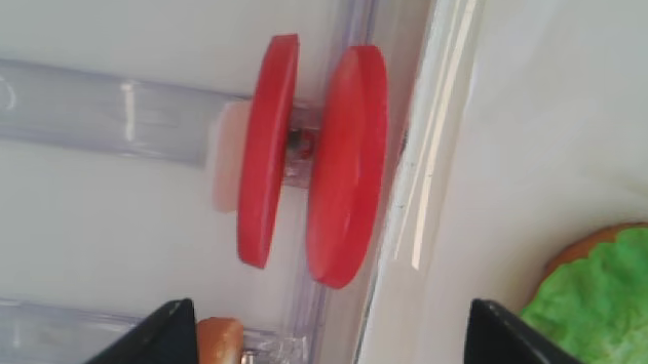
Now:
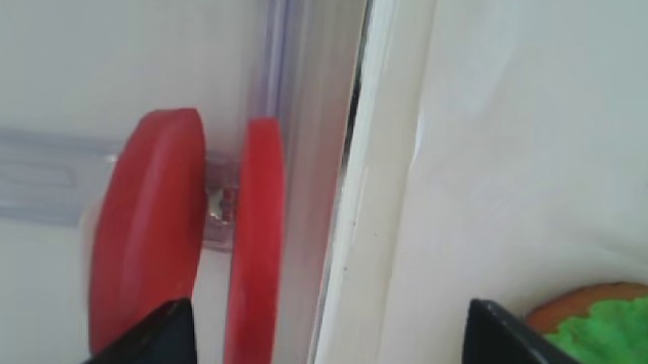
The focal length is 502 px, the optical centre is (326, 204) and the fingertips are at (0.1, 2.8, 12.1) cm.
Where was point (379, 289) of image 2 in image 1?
[430, 226]
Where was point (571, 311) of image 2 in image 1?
[600, 239]
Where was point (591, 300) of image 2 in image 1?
[617, 230]
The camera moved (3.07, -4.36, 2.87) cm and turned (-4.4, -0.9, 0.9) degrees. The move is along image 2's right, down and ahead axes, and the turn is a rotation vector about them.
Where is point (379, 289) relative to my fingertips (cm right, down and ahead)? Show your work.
Same point in image 1: (430, 226)
Lens distortion: small
Without the rotation = (430, 226) rotated by (4.4, 0.9, -0.9) degrees = (438, 186)
Parallax in y = 186 − 289 = -103 px
Pixels from centre = 186 − 204 = -18 px
Depth = (focal length × move down − pixels from centre × move ahead) ÷ parallax = (502 × (-4.36) − (-18) × 2.87) ÷ (-103) = (-2188.72 − (-51.66)) ÷ (-103) = -2137.06 ÷ (-103) = 20.7 cm
Right of the camera = (x − centre x) × depth ÷ focal length = (379 − 326) × 20.7 ÷ 502 = 2.2 cm
Down from the camera = (y − centre y) × depth ÷ focal length = (289 − 204) × 20.7 ÷ 502 = 3.5 cm
From the fingertips = (right, down, depth) − fingertips = (2.2, 3.5, 20.7) − (0.1, 2.8, 12.1) = (2.1, 0.7, 8.6) cm
Between the fingers? no
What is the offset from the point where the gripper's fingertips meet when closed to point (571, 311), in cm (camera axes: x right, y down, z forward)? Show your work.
Same point in image 1: (600, 239)
Lens distortion: small
Without the rotation = (600, 239) rotated by (4.4, 0.9, -0.9) degrees = (610, 196)
Parallax in y = 196 − 311 = -115 px
Pixels from centre = 196 − 204 = -8 px
Depth = (focal length × move down − pixels from centre × move ahead) ÷ parallax = (502 × (-4.36) − (-8) × 2.87) ÷ (-115) = (-2188.72 − (-22.96)) ÷ (-115) = -2165.76 ÷ (-115) = 18.8 cm
Right of the camera = (x − centre x) × depth ÷ focal length = (571 − 326) × 18.8 ÷ 502 = 9.2 cm
Down from the camera = (y − centre y) × depth ÷ focal length = (311 − 204) × 18.8 ÷ 502 = 4.0 cm
From the fingertips = (right, down, depth) − fingertips = (9.2, 4.0, 18.8) − (0.1, 2.8, 12.1) = (9.1, 1.2, 6.7) cm
Between the fingers? no
